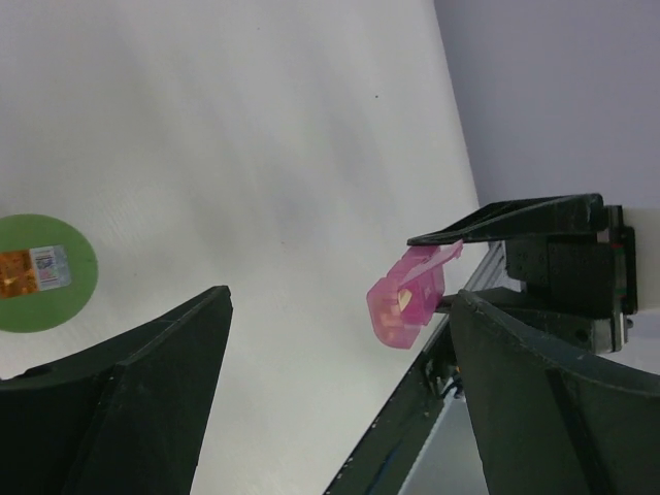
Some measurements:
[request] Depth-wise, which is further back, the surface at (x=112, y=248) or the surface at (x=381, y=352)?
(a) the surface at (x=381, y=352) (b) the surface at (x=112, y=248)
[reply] a
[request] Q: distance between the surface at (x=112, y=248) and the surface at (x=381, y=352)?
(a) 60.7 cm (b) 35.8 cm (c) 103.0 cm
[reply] b
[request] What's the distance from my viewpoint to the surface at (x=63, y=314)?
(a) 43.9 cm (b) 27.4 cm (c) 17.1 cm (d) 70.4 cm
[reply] c
